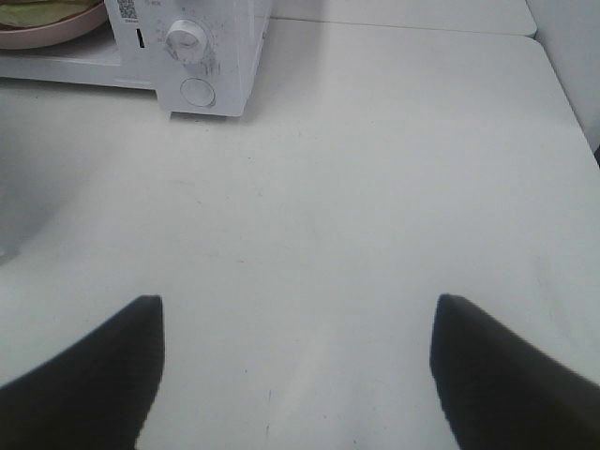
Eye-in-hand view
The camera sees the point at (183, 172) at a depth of 0.487 m.
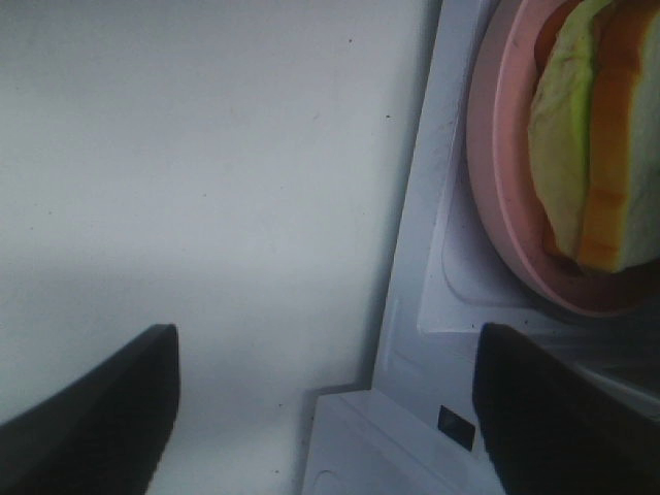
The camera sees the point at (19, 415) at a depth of 0.225 m.
